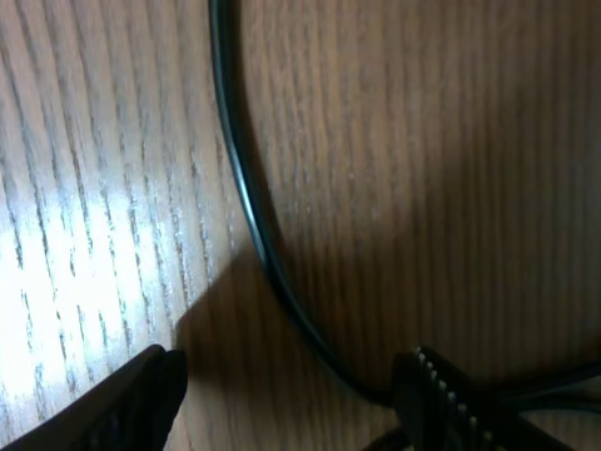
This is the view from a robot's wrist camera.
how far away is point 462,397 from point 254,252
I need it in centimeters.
About 5 cm apart.

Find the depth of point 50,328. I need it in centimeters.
It's roughly 10 cm from the lens.

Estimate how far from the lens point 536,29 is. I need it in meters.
Close to 0.09 m.

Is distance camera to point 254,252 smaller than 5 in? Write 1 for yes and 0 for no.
1

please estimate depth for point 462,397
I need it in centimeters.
It's 7 cm away.

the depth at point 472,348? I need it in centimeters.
I'd estimate 11 cm.

